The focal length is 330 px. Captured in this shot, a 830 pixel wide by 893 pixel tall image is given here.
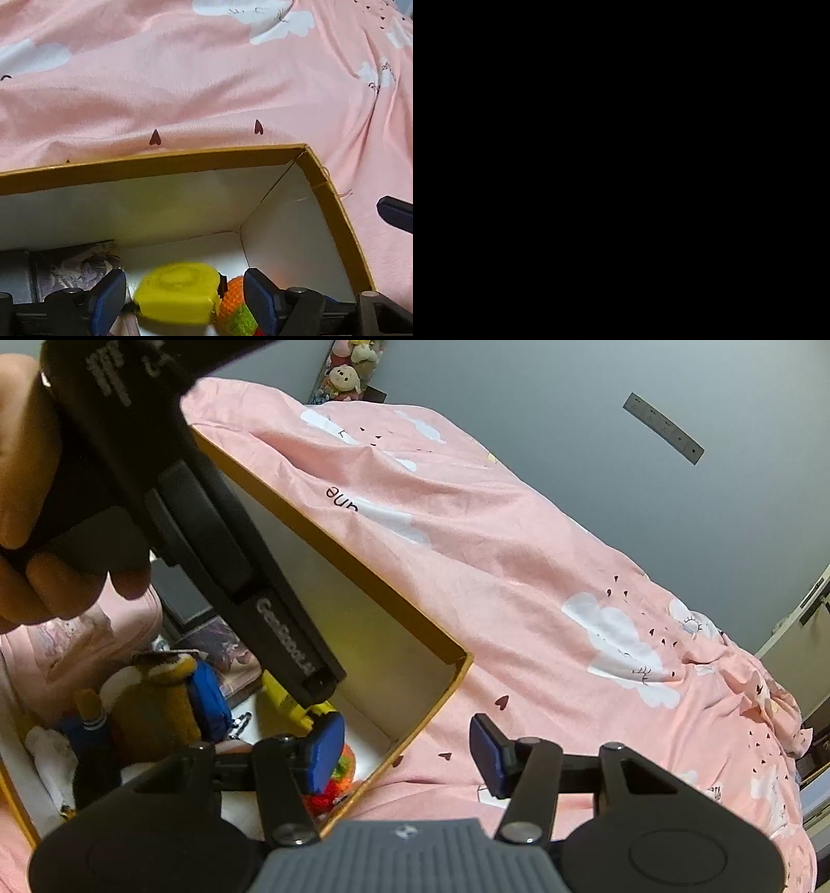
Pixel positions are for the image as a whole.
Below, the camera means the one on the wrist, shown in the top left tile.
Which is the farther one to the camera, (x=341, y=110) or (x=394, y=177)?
(x=341, y=110)

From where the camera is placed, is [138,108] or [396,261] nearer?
[396,261]

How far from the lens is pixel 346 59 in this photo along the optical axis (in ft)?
1.644

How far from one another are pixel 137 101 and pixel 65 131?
0.223ft

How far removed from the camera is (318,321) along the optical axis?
79 mm

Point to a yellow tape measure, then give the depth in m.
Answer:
(176, 295), 0.187 m

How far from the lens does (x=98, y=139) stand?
26.1cm

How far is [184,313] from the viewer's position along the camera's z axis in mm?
187

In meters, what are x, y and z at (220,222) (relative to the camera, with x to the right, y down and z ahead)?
(0.011, 0.040, 0.241)

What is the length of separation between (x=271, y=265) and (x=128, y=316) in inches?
4.10

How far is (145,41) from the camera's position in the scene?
1.044 ft

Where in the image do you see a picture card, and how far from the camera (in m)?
[78, 264], 0.193 m

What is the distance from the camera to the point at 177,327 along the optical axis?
8.17 inches

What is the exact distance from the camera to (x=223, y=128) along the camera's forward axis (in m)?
0.300

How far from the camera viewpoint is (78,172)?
5.33 inches

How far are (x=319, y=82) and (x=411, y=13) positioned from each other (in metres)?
3.077

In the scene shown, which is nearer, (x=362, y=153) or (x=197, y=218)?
(x=197, y=218)

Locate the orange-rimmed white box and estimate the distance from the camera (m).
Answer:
(95, 171), 0.140 m

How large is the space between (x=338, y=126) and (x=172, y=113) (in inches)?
8.02

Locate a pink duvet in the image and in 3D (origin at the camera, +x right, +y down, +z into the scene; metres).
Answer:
(184,56), at (-0.022, -0.118, 0.334)

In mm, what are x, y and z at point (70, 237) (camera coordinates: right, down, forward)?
(-83, 41, 186)
